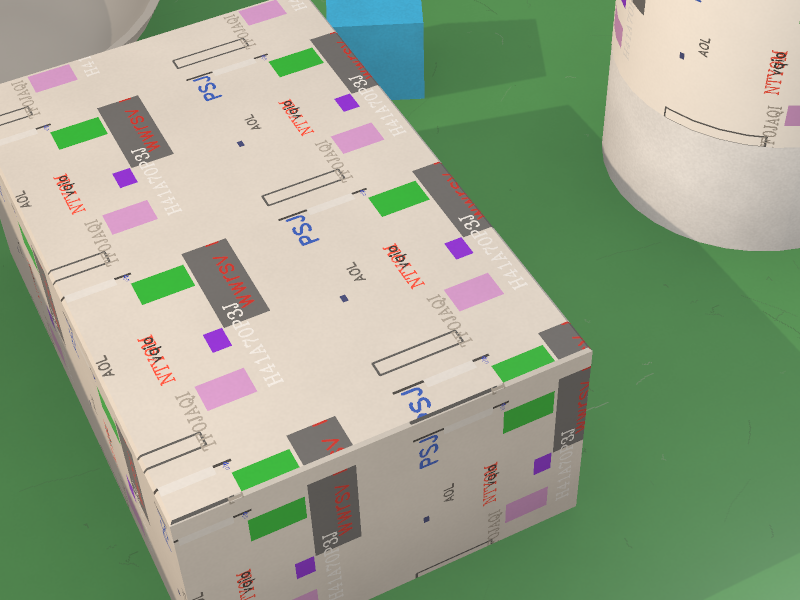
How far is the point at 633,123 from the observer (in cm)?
42.6

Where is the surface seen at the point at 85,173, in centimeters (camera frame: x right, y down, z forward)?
(-7.9, -3.2, 37.0)

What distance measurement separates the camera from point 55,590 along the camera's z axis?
357mm

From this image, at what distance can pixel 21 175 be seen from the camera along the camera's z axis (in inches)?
14.57

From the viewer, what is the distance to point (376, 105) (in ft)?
1.26

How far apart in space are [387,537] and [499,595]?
0.115 feet

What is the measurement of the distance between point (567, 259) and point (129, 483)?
0.15 metres

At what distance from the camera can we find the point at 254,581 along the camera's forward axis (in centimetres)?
32.4

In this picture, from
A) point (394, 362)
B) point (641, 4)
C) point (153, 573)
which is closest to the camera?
point (394, 362)

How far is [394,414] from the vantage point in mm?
314

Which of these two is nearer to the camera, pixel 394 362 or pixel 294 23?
pixel 394 362

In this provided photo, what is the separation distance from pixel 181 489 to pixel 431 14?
0.26m

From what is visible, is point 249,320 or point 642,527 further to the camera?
point 642,527

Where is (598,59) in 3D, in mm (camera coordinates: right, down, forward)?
(67, -81, 494)

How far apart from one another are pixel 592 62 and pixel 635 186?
0.07 m

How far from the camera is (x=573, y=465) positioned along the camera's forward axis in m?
0.36

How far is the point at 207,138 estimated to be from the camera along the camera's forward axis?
378mm

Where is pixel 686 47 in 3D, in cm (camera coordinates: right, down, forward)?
(7.6, -6.7, 39.1)

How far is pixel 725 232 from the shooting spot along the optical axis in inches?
16.83

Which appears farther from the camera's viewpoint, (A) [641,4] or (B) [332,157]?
(A) [641,4]

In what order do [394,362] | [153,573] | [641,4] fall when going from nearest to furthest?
[394,362], [153,573], [641,4]

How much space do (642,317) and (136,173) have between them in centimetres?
14.6
